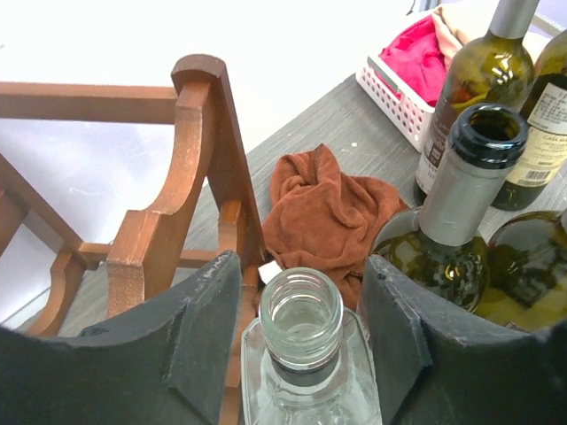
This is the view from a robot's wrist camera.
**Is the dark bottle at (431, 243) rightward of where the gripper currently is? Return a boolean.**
true

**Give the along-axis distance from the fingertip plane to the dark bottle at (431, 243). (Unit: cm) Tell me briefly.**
The dark bottle at (431, 243) is 3.6 centimeters ahead.

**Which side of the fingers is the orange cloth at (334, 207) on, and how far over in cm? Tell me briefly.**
Roughly 3.2 centimeters right.

